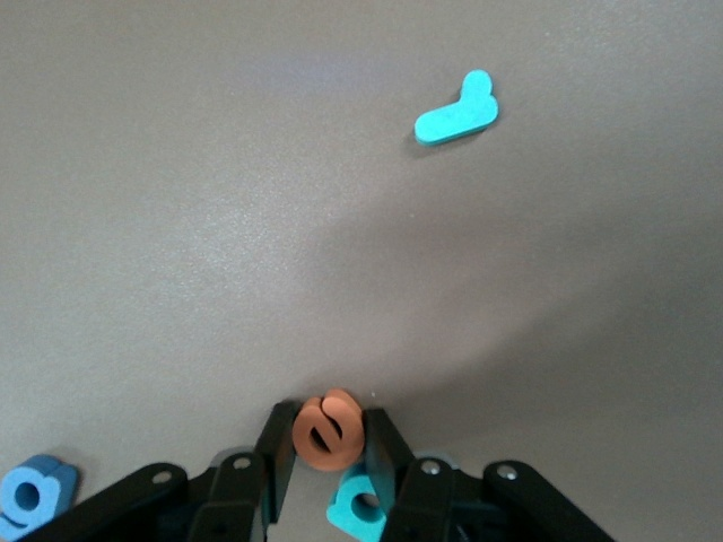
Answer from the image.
camera range to the point at 608,426: 144 millimetres
the point at 138,72 depth estimate: 153 millimetres
range the point at 398,331 to the point at 510,166: 66 millimetres
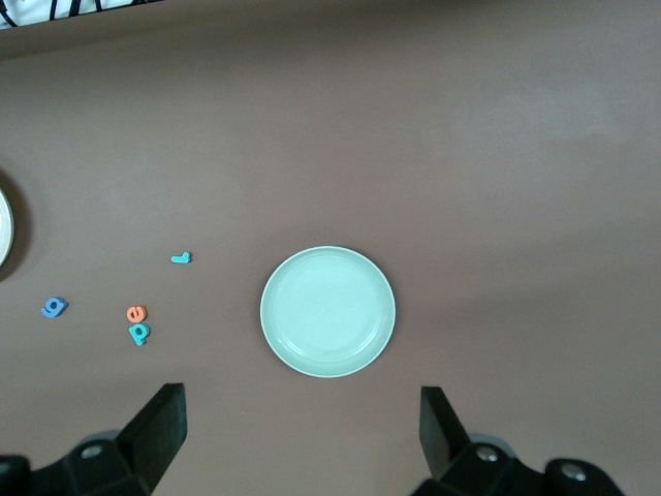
camera range to the point at 473,408: 628 millimetres
the point at 529,287 depth estimate: 611 millimetres
range the point at 1,255 to the point at 508,17: 816 millimetres
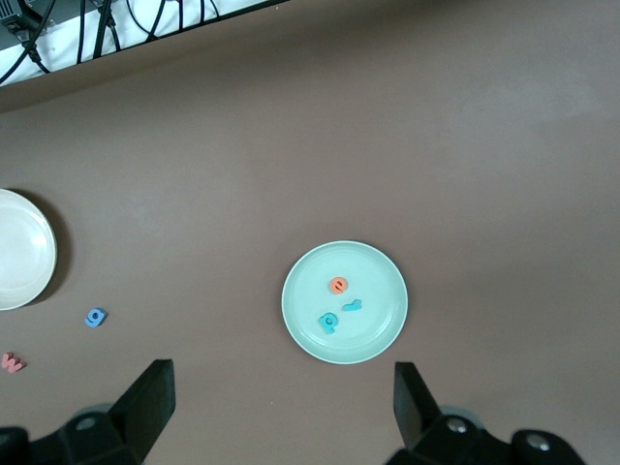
camera range to the point at 80,154: 612 millimetres
the point at 333,177 depth estimate: 601 millimetres
range the point at 125,245 to the point at 262,15: 433 millimetres
